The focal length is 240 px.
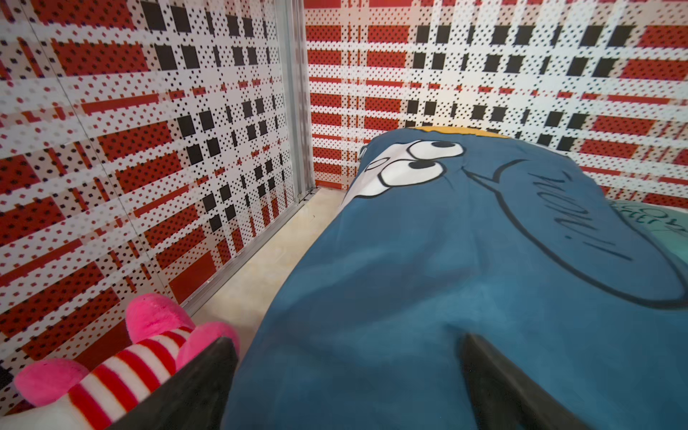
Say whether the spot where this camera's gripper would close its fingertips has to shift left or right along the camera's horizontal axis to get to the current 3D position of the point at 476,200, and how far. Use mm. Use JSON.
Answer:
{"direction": "right", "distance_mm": 98}

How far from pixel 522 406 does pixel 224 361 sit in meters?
0.095

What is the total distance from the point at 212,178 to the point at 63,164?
0.156 m

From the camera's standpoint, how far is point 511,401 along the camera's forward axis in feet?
0.217

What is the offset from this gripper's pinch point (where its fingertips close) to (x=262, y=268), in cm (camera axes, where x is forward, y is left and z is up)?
(25.1, 12.0, -2.4)

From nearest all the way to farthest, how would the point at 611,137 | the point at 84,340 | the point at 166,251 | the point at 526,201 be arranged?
1. the point at 526,201
2. the point at 84,340
3. the point at 166,251
4. the point at 611,137

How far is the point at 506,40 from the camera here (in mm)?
362

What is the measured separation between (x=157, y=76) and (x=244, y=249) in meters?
0.277

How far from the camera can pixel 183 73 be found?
28.8 cm

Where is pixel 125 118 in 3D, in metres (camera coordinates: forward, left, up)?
(0.245, 0.224, 0.090)

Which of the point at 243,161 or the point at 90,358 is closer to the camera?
the point at 90,358

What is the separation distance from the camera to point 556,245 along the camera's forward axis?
145 millimetres

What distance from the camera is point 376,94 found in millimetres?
461

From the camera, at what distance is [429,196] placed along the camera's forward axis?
0.605 feet

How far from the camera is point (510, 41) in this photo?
1.185ft

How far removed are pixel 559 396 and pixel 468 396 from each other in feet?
0.120

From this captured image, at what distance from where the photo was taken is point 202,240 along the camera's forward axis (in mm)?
363

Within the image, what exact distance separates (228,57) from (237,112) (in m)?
0.069

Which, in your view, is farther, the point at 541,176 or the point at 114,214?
the point at 114,214

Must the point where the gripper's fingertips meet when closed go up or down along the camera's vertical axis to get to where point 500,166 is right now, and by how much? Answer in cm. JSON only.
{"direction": "up", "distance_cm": 9.1}

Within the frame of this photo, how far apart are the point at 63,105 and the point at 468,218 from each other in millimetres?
336

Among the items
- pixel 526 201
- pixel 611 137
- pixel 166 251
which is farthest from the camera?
pixel 611 137

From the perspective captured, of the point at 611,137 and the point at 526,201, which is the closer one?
the point at 526,201

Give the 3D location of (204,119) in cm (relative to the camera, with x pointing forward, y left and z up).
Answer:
(32.7, 19.1, 11.8)

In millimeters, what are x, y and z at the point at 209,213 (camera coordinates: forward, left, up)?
(366, 206, -1)

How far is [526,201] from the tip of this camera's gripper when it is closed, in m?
0.170

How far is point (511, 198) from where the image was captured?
7.22 inches
